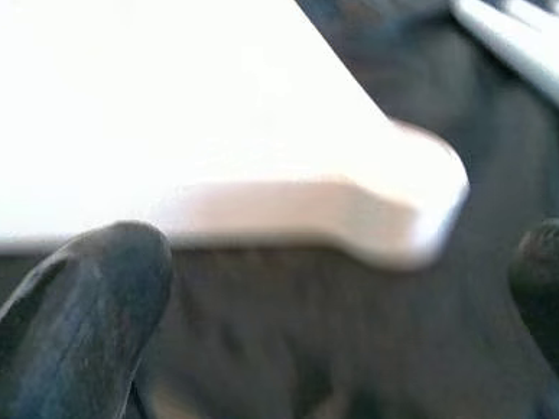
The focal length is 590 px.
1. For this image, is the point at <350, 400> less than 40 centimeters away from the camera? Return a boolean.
true
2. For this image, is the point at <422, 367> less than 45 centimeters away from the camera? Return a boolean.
true
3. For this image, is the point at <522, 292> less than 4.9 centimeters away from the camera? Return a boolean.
false
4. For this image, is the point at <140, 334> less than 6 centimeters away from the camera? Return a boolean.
false
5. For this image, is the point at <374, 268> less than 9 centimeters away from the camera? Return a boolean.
false
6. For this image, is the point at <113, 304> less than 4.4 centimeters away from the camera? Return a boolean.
false
